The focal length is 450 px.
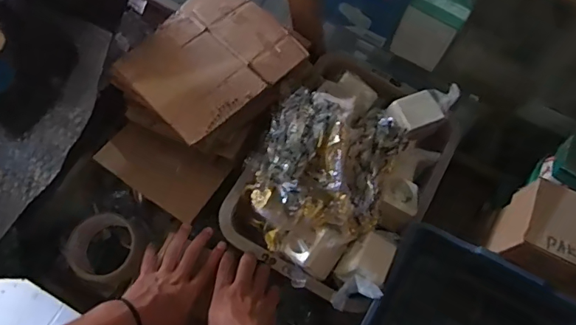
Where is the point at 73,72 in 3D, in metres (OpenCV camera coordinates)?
(-0.274, -0.114, 0.573)

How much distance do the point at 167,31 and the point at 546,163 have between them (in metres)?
0.51

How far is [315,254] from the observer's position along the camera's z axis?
1.752ft

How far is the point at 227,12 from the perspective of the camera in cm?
61.5

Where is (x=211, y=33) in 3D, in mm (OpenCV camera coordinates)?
(-101, -170, 598)

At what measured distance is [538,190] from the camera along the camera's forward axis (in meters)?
0.48

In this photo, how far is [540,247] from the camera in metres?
0.46

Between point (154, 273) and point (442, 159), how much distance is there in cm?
41.1

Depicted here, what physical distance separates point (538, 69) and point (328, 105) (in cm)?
25.1

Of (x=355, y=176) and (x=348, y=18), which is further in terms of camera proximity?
(x=348, y=18)

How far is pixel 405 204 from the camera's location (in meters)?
0.59

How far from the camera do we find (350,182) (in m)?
0.55

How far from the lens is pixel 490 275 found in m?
0.53

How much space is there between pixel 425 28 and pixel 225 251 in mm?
384

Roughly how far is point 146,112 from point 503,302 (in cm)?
50.8

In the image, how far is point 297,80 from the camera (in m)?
0.62

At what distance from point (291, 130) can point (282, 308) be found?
0.827 feet

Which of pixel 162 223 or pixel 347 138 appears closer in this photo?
pixel 347 138

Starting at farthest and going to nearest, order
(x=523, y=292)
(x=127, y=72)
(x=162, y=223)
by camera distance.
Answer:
(x=162, y=223) > (x=127, y=72) > (x=523, y=292)

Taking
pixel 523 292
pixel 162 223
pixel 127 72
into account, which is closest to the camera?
pixel 523 292

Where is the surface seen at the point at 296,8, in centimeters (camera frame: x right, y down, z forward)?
(1.1, -20.6, 61.0)

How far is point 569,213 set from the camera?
0.47m
